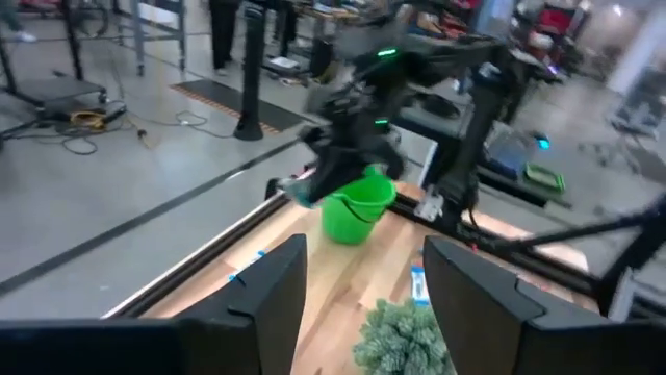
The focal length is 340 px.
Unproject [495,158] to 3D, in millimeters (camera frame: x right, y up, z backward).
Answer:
(514, 102, -1081)

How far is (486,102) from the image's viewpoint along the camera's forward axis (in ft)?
2.135

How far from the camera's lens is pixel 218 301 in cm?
6.4

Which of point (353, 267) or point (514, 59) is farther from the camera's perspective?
point (353, 267)

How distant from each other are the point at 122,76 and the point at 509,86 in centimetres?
399.7

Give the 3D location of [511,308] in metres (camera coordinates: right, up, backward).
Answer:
(0.033, -0.022, -0.063)

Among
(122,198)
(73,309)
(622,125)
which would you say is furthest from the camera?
(622,125)

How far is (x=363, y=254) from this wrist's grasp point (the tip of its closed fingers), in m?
0.630

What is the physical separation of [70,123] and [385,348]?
10.220 ft

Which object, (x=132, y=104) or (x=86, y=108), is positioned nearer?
(x=86, y=108)

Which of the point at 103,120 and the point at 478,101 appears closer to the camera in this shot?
the point at 478,101

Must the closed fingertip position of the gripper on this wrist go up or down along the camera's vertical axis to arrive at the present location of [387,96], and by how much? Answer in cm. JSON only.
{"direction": "up", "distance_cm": 14.1}

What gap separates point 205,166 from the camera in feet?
8.115

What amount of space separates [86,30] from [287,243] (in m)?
4.796

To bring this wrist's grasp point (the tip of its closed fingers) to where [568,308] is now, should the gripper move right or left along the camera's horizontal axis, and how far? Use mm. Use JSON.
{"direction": "right", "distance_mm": 34}

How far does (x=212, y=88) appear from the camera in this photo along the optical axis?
3.757 m

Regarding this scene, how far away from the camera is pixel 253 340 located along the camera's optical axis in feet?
0.185

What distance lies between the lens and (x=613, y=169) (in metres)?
3.802

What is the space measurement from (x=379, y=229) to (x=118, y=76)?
3784mm

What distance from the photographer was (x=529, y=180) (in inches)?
40.86

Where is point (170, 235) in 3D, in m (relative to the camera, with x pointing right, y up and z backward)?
(-0.905, -0.247, -1.832)

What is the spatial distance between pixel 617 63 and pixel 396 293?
5496mm

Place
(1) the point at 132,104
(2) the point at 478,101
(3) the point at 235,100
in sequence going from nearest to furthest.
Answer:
(2) the point at 478,101, (1) the point at 132,104, (3) the point at 235,100

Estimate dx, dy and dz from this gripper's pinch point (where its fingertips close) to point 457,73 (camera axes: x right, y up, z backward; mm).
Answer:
(168, 191, -384)

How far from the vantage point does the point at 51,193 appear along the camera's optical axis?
193.7 cm

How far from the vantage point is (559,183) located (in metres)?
1.040

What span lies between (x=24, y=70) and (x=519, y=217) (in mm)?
4398
